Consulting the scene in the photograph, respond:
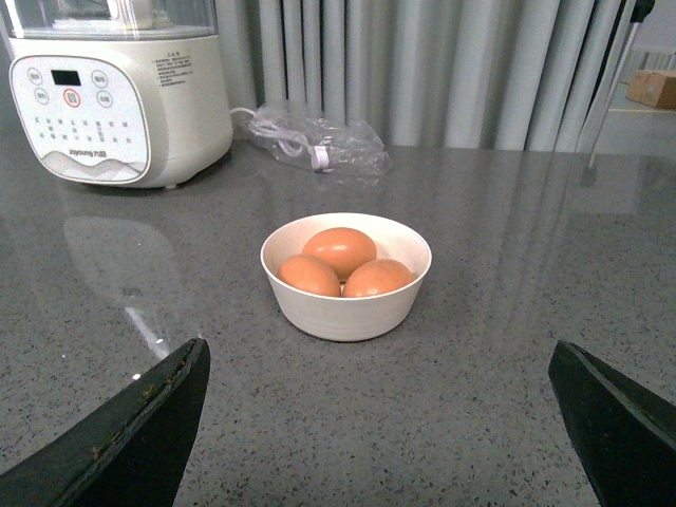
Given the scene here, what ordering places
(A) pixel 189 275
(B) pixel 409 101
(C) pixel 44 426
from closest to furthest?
(C) pixel 44 426, (A) pixel 189 275, (B) pixel 409 101

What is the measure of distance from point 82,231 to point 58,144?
0.121 metres

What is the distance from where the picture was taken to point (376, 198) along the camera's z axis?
50.7cm

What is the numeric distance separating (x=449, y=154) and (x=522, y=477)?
543mm

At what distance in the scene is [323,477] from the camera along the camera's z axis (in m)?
0.202

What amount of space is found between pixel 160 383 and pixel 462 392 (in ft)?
0.679

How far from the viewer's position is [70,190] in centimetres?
51.6

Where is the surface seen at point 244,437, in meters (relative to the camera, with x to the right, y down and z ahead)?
(-0.050, 0.094, 0.221)

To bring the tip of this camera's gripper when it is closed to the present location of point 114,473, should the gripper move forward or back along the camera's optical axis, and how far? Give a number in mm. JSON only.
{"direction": "back", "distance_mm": 35}

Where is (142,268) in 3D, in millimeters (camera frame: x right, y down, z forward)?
(-171, 9, 363)

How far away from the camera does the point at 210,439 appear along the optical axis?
21.9 cm

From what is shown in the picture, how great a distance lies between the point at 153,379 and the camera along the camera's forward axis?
8.1cm

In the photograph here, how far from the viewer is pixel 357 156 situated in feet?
1.880

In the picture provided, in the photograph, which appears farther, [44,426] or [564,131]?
[564,131]

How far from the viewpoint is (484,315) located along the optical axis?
1.023 ft

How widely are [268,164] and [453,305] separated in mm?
387

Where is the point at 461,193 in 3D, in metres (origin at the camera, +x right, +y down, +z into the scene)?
(0.152, -0.081, 0.523)

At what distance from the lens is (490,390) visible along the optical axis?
9.82 inches

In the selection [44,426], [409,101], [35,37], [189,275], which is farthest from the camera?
[409,101]

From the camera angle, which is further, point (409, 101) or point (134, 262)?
point (409, 101)

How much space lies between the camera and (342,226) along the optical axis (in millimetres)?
346

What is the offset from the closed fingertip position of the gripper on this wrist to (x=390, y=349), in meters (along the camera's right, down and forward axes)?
(0.026, 0.037, 0.179)

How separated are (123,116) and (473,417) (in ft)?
1.425

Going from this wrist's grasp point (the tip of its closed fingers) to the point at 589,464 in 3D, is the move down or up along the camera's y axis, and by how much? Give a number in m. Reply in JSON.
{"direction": "down", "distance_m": 0.020}

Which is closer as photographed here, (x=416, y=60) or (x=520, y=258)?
(x=520, y=258)

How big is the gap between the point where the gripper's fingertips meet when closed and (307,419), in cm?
14.8

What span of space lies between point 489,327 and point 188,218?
323mm
